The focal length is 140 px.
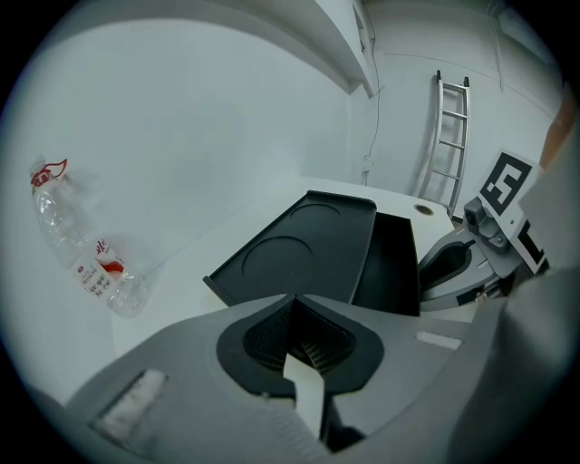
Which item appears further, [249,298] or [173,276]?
[173,276]

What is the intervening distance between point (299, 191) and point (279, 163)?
13.8cm

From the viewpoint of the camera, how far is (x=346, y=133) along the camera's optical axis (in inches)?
38.25

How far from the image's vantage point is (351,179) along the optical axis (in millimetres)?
1423

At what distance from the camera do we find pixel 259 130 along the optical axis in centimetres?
36.3

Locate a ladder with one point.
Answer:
(450,137)

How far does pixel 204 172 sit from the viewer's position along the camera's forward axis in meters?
0.283

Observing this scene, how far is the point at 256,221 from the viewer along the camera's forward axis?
35.3 cm

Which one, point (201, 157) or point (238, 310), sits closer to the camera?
point (238, 310)

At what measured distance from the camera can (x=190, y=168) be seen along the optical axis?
25.3 centimetres

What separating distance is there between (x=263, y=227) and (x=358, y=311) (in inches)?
11.24

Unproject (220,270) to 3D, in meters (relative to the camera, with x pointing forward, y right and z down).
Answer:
(0.142, -0.080, 0.045)

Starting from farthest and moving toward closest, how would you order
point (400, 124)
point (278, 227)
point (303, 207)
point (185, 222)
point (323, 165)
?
point (400, 124) > point (323, 165) > point (185, 222) > point (303, 207) > point (278, 227)

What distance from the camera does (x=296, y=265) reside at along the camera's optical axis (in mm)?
146

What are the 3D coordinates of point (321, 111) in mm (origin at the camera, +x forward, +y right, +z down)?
(587, 160, -637)

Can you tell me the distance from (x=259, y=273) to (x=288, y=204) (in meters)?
0.299

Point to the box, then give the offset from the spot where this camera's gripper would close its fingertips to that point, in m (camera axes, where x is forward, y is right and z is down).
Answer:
(304, 240), offset (0.066, 0.009, -0.041)

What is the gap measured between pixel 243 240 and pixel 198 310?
0.545ft

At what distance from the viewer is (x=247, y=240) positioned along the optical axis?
0.295 meters
